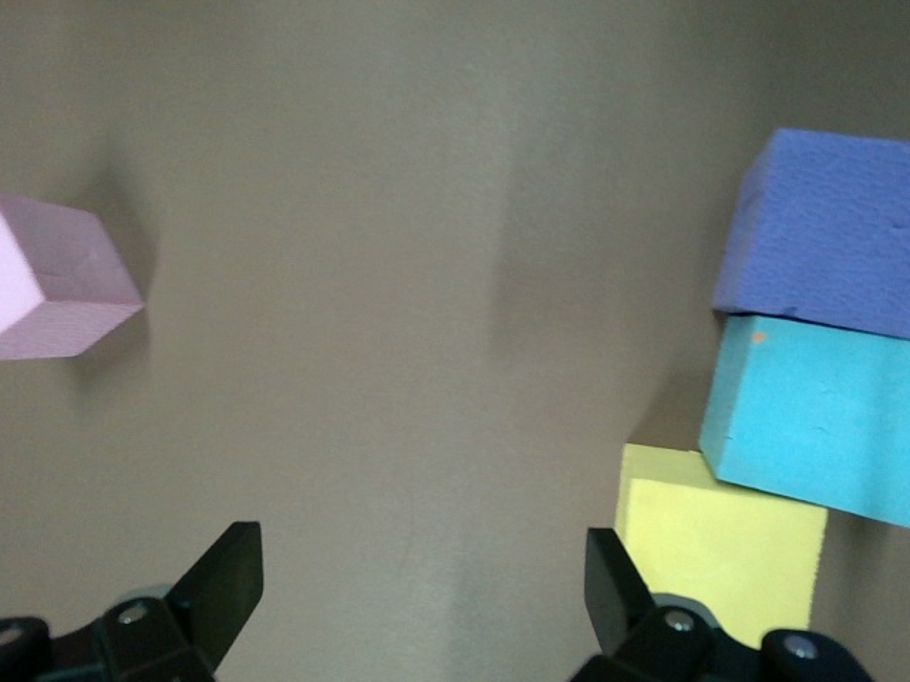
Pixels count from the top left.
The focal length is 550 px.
If the centre marker had to be moved to sit on the pink block at pixel (67,290), should the marker go right or left?
(1) right (2) left
2
Suppose the image is cut down the middle and the two halves trade places. Would the yellow block at pixel (734,547) then sit in the right-hand half?
(1) yes (2) no
2
If the pink block at pixel (67,290) tows the yellow block at pixel (734,547) behind it, which way is the pair heading in the image, right or left?
(1) left (2) right
1
